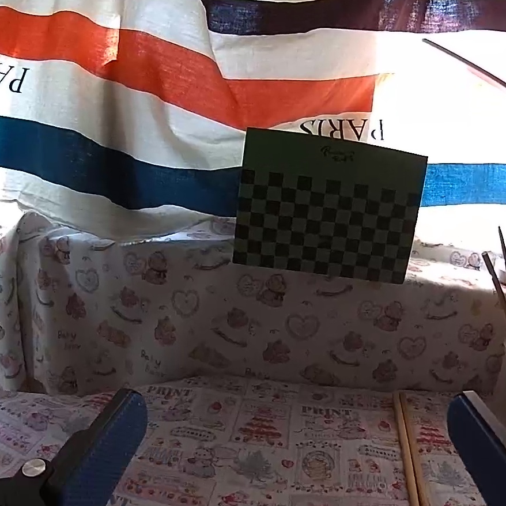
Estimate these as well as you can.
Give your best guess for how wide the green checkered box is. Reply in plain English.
173 millimetres, roughly.

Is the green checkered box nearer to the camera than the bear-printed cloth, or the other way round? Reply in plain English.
Closer: the green checkered box

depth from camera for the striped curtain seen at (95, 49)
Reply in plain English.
Its depth is about 289 millimetres.

